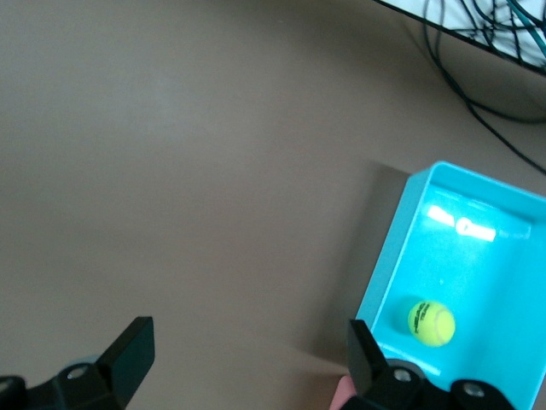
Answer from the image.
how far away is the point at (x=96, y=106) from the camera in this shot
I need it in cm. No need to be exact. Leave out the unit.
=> 53
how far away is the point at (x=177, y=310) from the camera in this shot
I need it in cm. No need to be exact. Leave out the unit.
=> 54
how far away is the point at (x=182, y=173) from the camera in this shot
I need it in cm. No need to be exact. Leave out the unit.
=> 53
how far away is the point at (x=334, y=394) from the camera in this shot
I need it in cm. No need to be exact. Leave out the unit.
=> 54
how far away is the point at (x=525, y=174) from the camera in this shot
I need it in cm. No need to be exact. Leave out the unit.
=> 53
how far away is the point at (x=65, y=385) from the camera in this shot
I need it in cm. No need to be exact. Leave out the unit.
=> 10
